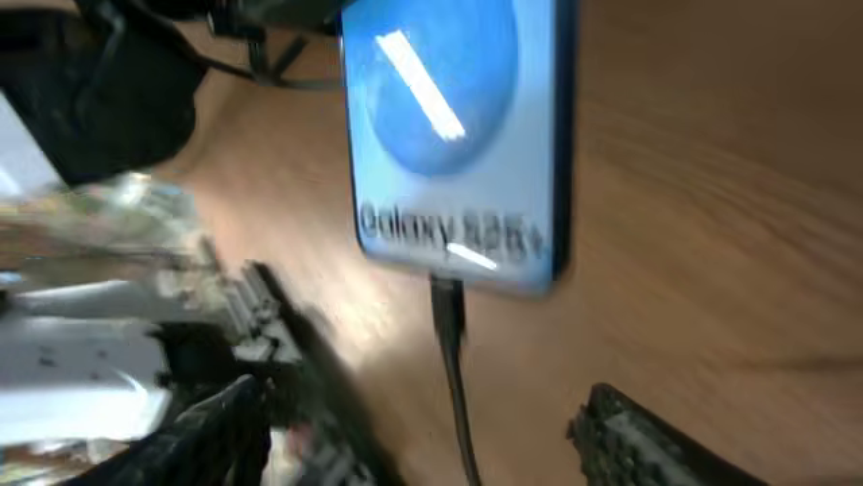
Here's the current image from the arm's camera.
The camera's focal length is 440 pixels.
how far till the fingertips are even with the phone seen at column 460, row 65
Use cm. Use a full sentence.
Answer:
The remaining forward travel before the fingers are even with the phone is 4.6 centimeters.
Is it an upward or downward move in the gripper's image to point at the phone? Use a full sentence.
Answer:
To line up on the phone, the camera view shows the gripper should go up.
